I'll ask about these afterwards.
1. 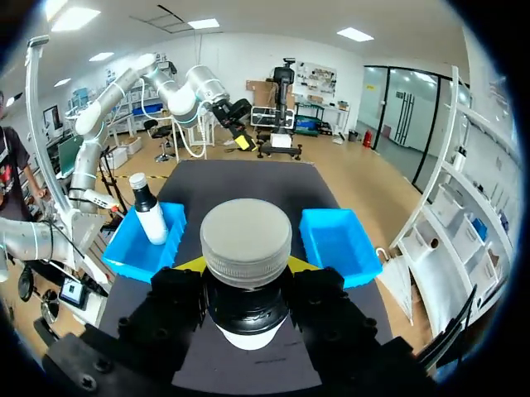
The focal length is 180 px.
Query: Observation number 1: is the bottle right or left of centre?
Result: left
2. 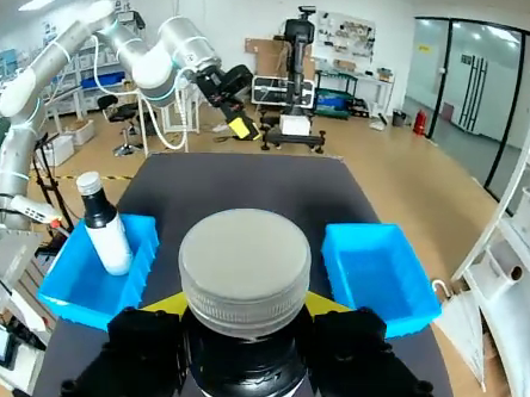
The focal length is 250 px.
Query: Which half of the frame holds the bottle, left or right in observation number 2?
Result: left
